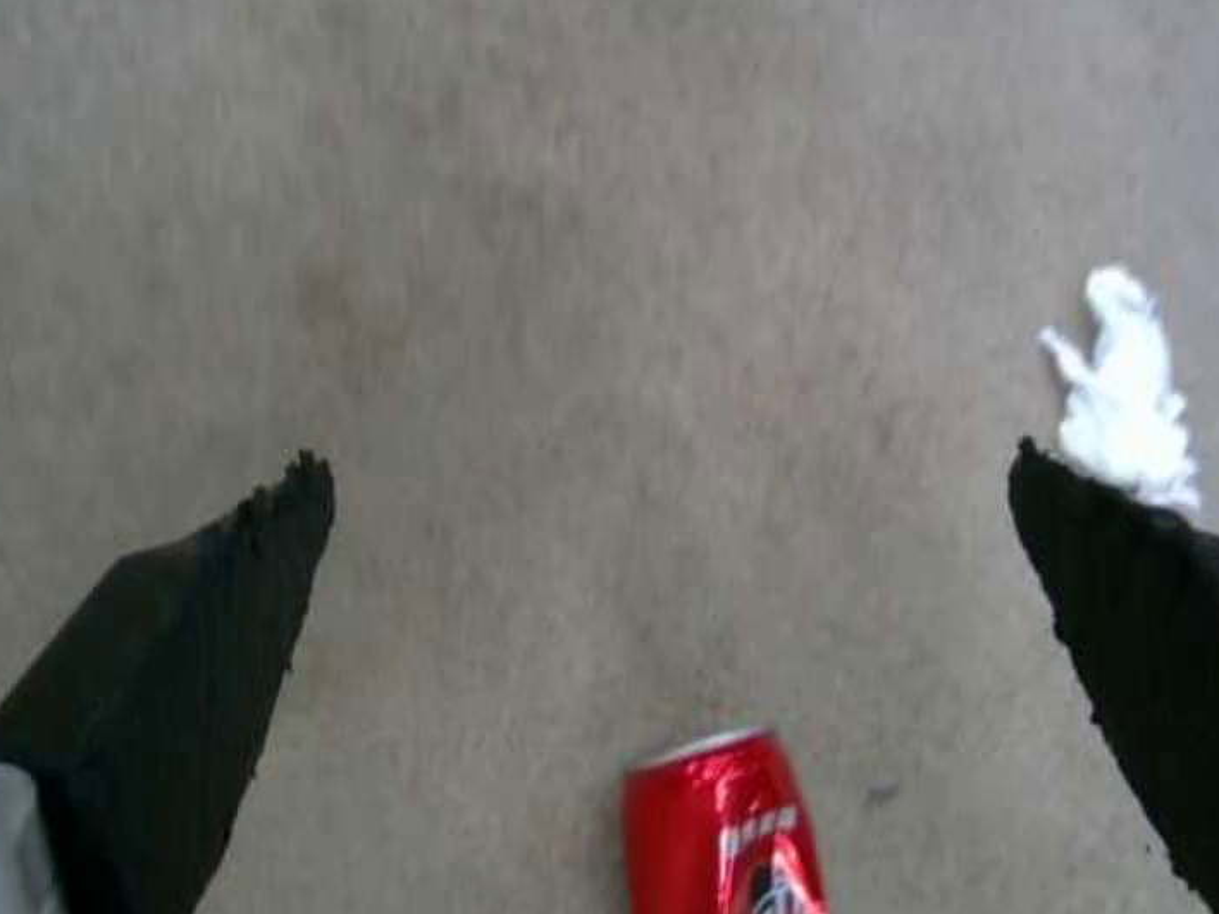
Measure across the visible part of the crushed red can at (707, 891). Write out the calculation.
Real size ≈ 6.0 cm
Edge pixels: (631, 898), (822, 881)
Size in pixels = √((822 - 631)² + (898 - 881)²) = 192 px
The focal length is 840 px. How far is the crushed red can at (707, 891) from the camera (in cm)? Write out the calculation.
Distance from the camera = focal length × real size / size in pixels = 840 × 6.0 / 192 = 26.2 cm
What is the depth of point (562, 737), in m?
0.290
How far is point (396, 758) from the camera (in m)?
0.267
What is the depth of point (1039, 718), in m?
0.378
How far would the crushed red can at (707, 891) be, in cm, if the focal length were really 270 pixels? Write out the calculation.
Distance from the camera = focal length × real size / size in pixels = 270 × 6.0 / 192 = 8.4 cm
